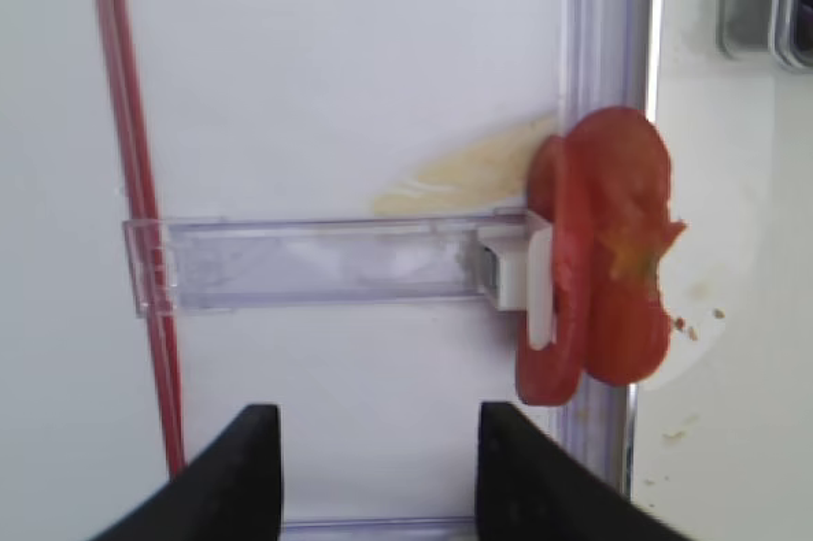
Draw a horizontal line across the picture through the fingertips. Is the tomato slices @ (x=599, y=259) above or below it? Above
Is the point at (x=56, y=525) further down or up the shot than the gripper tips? Down
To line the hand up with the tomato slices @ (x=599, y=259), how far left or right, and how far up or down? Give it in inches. Right: 2.9in, up: 0.1in
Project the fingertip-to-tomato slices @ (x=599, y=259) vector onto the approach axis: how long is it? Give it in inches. 4.2in
